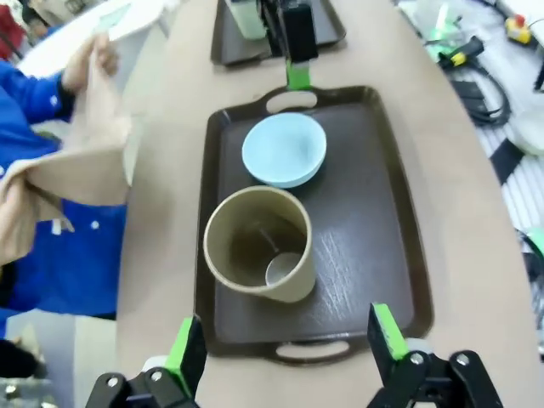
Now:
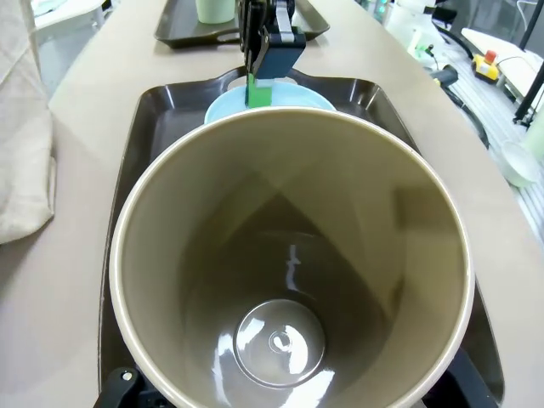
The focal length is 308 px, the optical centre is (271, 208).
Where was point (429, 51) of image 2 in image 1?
[457, 23]
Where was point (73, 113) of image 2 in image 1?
[162, 130]
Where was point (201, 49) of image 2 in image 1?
[249, 66]
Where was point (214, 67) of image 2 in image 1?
[258, 84]
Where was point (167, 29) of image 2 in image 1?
[219, 53]
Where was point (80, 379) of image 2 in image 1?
[184, 297]
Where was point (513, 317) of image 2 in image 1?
[468, 270]
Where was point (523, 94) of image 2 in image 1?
out of view
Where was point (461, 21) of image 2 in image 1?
out of view
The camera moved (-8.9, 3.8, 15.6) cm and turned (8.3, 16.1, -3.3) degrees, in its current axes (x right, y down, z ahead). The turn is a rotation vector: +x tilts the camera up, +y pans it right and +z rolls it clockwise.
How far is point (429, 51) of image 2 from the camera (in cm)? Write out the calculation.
In image 1: (457, 23)
Lens distortion: too large to triangulate
Depth ≈ 70.6 cm
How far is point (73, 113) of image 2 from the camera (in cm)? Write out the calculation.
In image 1: (162, 130)
Lens distortion: too large to triangulate
Depth ≈ 34.0 cm
